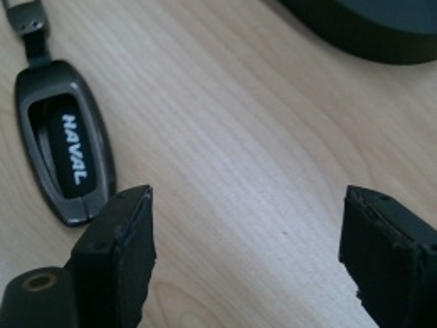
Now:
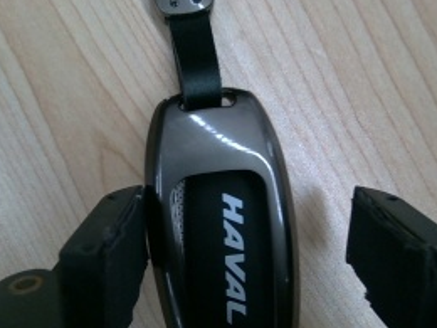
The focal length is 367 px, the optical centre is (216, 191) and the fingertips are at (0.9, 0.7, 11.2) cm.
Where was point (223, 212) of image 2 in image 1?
[64, 124]
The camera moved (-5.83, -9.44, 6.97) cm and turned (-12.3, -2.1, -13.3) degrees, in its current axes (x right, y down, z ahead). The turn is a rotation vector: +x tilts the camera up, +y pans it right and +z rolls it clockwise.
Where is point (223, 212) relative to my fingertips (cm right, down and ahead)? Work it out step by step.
Same point in image 1: (64, 124)
Lens distortion: small
Corrected for the turn = (64, 124) rotated by (12.3, 2.1, 13.3) degrees = (99, 5)
Parallax in y = 5 - 212 = -207 px
Pixels from centre = 5 - 191 = -186 px
Depth = (focal length * move down - pixels from centre * move ahead) / parallax = (367 * (-9.44) - (-186) * 6.97) / (-207) = (-3464.48 - (-1296.42)) / (-207) = -2168.06 / (-207) = 10.5 cm
Right of the camera = (x - centre x) * depth / focal length = (223 - 216) * 10.5 / 367 = 0.2 cm
Down from the camera = (y - centre y) * depth / focal length = (212 - 191) * 10.5 / 367 = 0.6 cm
Offset = (right, down, depth) - fingertips = (0.2, 0.6, 10.5) - (0.9, 0.7, 11.2) = (-0.7, -0.1, -0.7) cm
Would the fingertips close on that exact spot? yes
